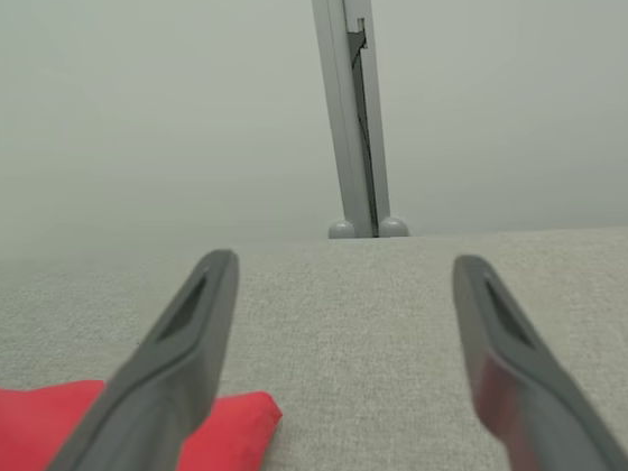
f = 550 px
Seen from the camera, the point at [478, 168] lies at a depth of six hundred sixty-five millimetres.
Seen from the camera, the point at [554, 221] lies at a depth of six hundred seventy-four millimetres.
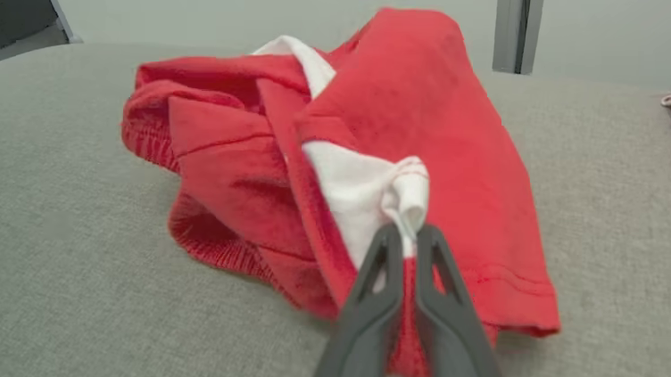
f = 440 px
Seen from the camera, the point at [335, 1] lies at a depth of seven hundred twenty-nine millimetres.
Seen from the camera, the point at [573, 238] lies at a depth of one hundred ninety-three millimetres.
